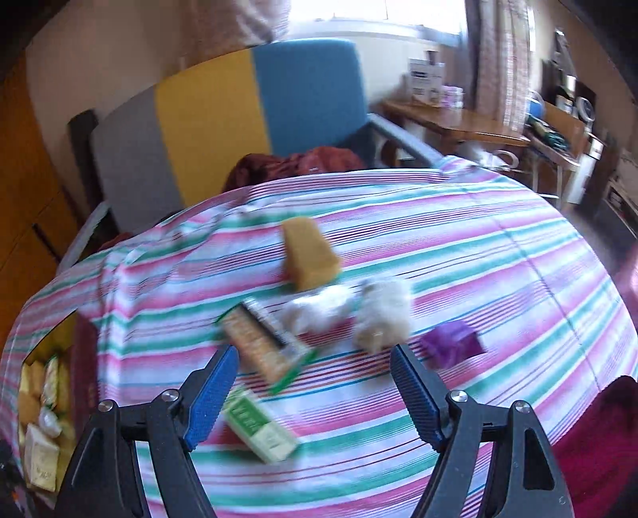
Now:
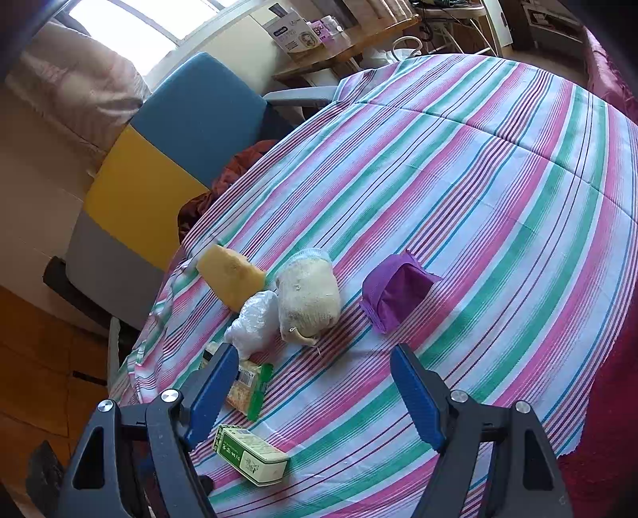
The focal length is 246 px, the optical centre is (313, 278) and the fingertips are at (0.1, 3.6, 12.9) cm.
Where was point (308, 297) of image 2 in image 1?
[403, 315]
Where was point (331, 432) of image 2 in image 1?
[357, 431]
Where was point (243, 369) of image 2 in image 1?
[292, 344]
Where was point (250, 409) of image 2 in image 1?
[279, 383]
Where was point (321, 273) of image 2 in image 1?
[413, 303]
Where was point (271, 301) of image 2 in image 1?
[350, 300]
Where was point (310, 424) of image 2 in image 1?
[338, 419]
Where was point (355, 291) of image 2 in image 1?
[416, 330]
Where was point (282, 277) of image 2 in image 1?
[380, 288]
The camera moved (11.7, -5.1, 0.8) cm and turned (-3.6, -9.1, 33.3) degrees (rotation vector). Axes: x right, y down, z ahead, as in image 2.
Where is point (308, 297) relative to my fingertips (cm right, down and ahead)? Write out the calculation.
Match in image 1: (403, 315)
Lens distortion: small
Without the rotation = (403, 315) rotated by (3.6, 9.1, -33.3) degrees = (450, 231)
Shift in x = 450 − 308 = 142 px
Pixels from centre = 450 − 313 = 137 px
Depth = (focal length × move right − pixels from centre × move ahead) ÷ shift = (246 × 11.7 − 137 × 0.8) ÷ 142 = (2878.2 − 109.6) ÷ 142 = 2768.6 ÷ 142 = 19.5 cm
Right of the camera = (x − centre x) × depth ÷ focal length = (308 − 313) × 19.5 ÷ 246 = -0.4 cm
Down from the camera = (y − centre y) × depth ÷ focal length = (297 − 278) × 19.5 ÷ 246 = 1.5 cm
From the fingertips = (right, down, depth) − fingertips = (-0.4, 1.5, 19.5) − (0.1, 3.6, 12.9) = (-0.5, -2.1, 6.6) cm
Is that point where the fingertips would close? no
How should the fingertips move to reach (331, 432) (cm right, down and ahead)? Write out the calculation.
Match in image 1: (357, 431)
Lens distortion: too large to triangulate
Depth ≈ 16.7 cm
Right of the camera ≈ 1.4 cm
Down from the camera ≈ 12.2 cm
From the fingertips = (right, down, depth) − fingertips = (1.4, 12.2, 16.7) − (0.1, 3.6, 12.9) = (1.3, 8.6, 3.8) cm
Is that point where the fingertips would close? no
